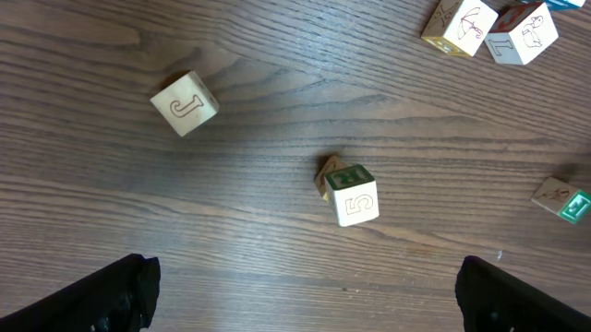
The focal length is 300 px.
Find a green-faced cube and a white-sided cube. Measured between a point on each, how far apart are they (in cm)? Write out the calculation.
Green-faced cube: pixel (352, 189), depth ~ 20.3 cm
White-sided cube: pixel (187, 105), depth ~ 19.2 cm
Gap across the image ~ 12.0 cm
Depth gap = 20.3 - 19.2 = 1.1 cm
Total distance = sqrt(gap across the image**2 + depth gap**2) = sqrt(12.0**2 + 1.1**2) = 12.1 cm
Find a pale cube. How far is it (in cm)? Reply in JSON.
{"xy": [460, 23], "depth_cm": 20.1}
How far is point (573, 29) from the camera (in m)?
0.249
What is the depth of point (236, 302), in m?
0.303
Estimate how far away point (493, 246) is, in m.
0.335
